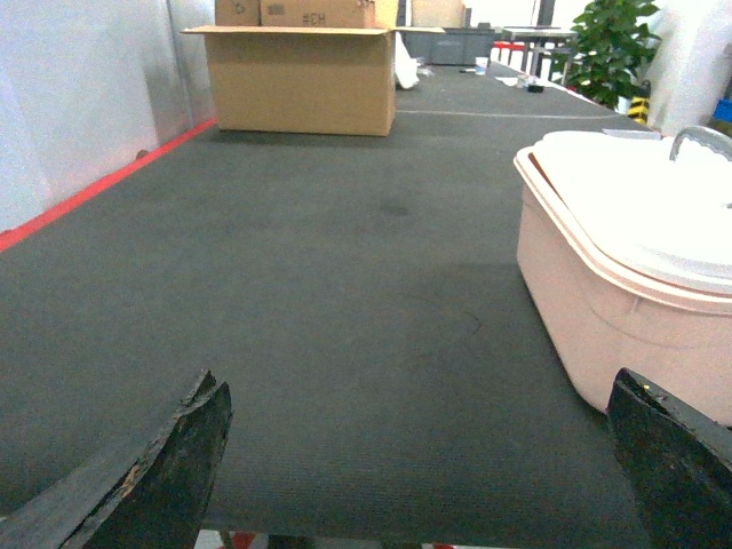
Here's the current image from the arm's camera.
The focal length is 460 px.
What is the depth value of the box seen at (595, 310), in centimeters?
about 33.7 cm
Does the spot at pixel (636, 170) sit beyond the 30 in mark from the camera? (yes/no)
no
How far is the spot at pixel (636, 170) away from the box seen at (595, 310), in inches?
about 6.4 in
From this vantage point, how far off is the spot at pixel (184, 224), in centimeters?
about 71.0 cm
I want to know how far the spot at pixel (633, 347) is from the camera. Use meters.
about 0.314 m
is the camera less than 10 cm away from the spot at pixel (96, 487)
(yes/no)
yes
